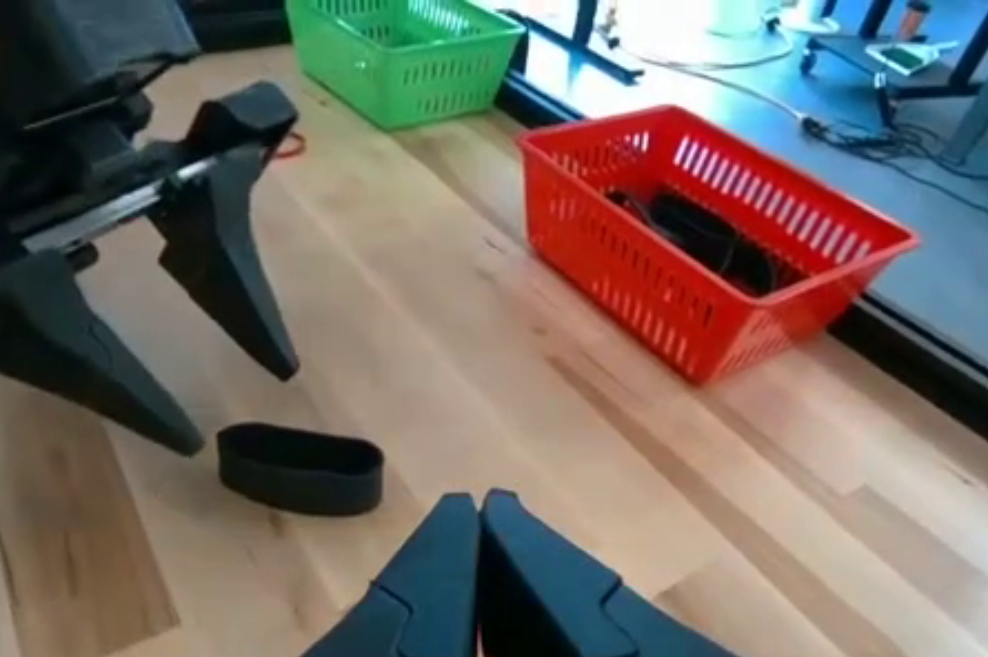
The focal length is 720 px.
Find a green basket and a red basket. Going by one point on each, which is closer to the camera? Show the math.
Green basket: pixel (409, 56), depth ~ 43.4 cm
Red basket: pixel (709, 329), depth ~ 28.9 cm
Depths: 28.9 < 43.4
Closer to the camera: red basket
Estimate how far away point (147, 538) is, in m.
0.239
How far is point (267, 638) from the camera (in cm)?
21.7
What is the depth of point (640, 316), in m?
0.324
